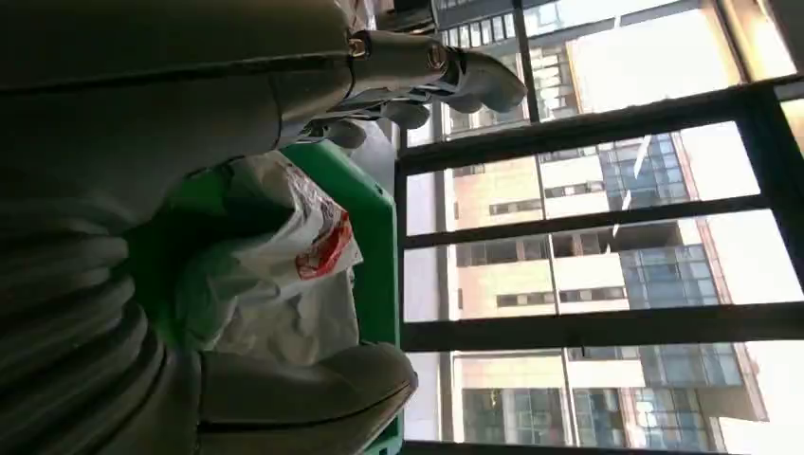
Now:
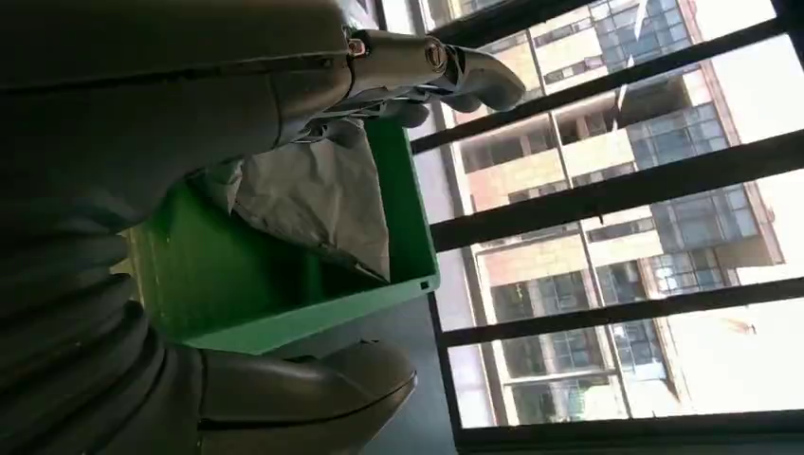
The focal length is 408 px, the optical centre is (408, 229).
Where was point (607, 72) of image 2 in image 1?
[605, 201]
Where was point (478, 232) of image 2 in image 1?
[461, 330]
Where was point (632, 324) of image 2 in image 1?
out of view
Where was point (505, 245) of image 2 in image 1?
[485, 353]
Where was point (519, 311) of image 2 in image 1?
[489, 420]
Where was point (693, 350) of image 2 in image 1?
out of view
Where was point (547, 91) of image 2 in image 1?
[547, 207]
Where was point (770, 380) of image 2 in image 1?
out of view
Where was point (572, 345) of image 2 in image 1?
out of view
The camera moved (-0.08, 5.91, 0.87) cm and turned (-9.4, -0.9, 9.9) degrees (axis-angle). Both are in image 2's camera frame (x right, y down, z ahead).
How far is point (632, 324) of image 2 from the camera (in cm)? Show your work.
Same point in image 1: out of view, so can't triangulate
Depth ≈ 110.3 cm
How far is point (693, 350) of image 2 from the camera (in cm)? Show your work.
Same point in image 1: out of view, so can't triangulate
Depth ≈ 103.9 cm
